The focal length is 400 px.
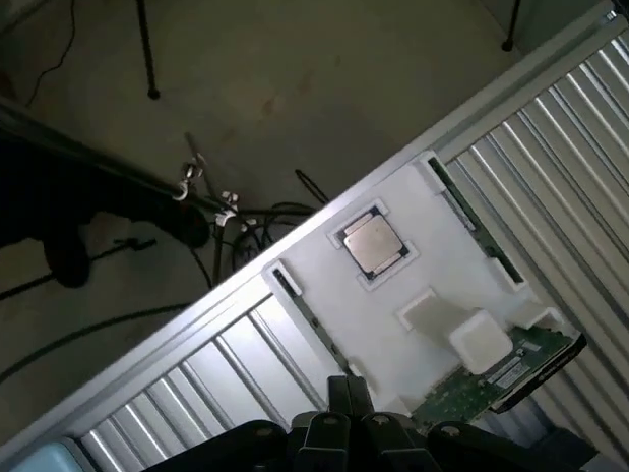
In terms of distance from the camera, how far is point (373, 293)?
0.36 m

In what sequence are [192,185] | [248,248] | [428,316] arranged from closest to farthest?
[428,316]
[192,185]
[248,248]

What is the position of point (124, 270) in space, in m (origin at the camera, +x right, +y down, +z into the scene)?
(-0.588, 0.106, 1.236)

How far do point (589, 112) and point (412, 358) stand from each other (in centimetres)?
29.4

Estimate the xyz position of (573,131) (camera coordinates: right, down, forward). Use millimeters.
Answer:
(251, -101, 383)

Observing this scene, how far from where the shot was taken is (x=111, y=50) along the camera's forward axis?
1.28 meters

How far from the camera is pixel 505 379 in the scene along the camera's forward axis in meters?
0.30

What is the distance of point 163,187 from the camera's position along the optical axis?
48.1 centimetres

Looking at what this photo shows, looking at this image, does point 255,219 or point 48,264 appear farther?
point 48,264

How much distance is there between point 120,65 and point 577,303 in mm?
1397

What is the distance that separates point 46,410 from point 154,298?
0.47 meters

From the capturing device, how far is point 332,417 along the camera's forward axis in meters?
0.11

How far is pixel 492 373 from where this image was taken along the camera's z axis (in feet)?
1.04

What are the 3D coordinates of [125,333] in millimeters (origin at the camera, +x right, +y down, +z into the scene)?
(-576, 296, 1214)

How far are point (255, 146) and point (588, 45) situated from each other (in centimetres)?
98.2

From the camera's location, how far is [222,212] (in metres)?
0.83

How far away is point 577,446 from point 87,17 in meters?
1.62

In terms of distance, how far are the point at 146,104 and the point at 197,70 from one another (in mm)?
194

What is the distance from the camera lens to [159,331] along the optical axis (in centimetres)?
36.9

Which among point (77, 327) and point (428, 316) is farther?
point (77, 327)

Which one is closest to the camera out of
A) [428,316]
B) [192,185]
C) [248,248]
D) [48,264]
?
[428,316]

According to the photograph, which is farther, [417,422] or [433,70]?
[433,70]

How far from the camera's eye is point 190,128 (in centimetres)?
126.4
